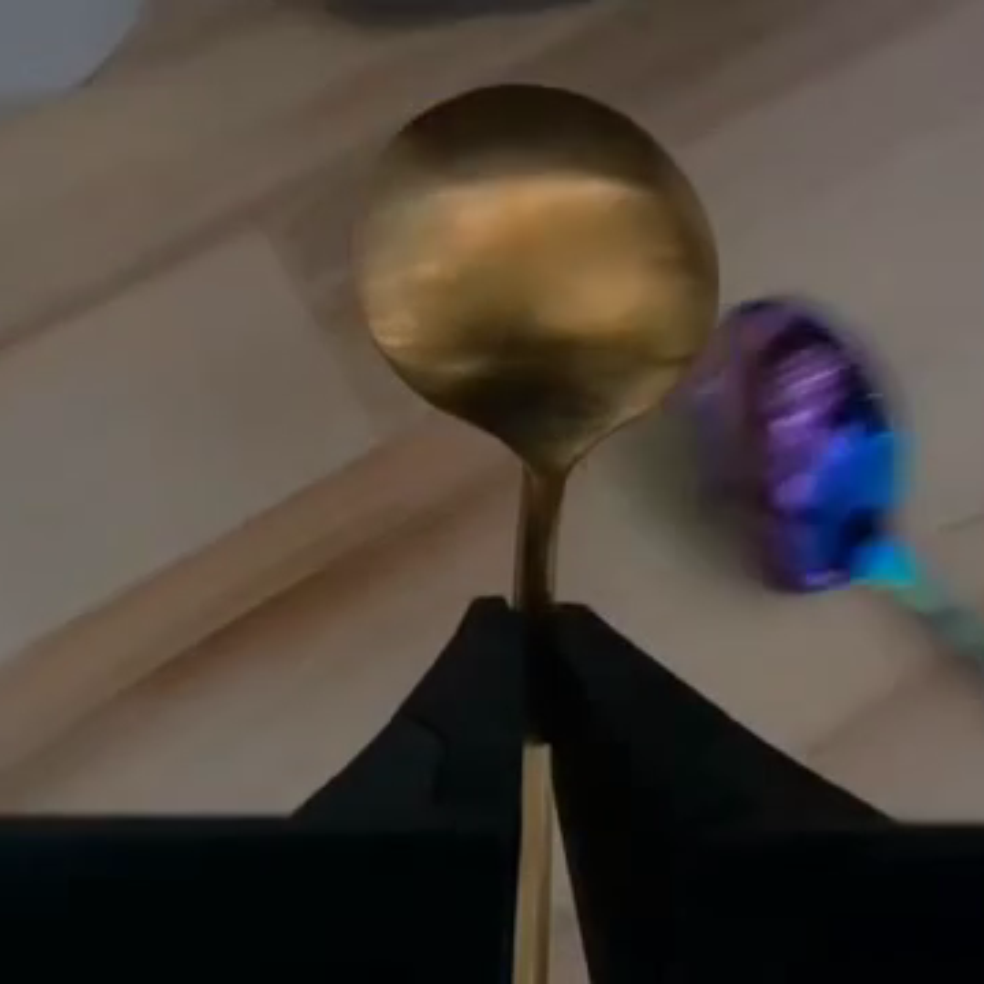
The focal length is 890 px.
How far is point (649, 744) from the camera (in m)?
0.07
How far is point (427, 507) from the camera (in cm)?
15.7
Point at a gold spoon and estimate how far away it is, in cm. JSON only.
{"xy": [539, 261], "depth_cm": 9.1}
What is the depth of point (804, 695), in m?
0.18
